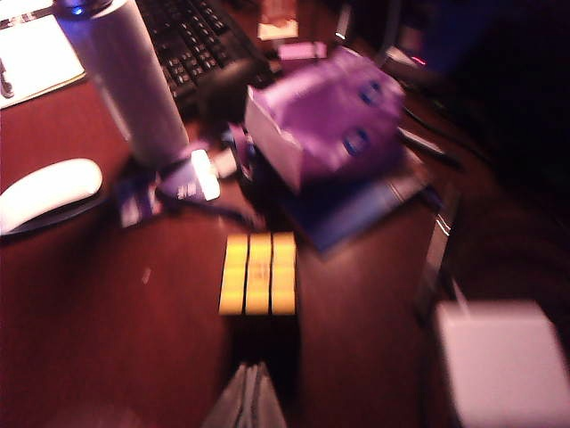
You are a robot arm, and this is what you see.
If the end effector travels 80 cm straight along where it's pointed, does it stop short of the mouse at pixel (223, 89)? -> No
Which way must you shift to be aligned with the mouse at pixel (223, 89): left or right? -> Left
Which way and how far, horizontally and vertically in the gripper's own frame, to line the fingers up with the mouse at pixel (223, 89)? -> 7.7 cm left and 4.1 cm down
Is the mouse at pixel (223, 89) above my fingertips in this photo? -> Yes
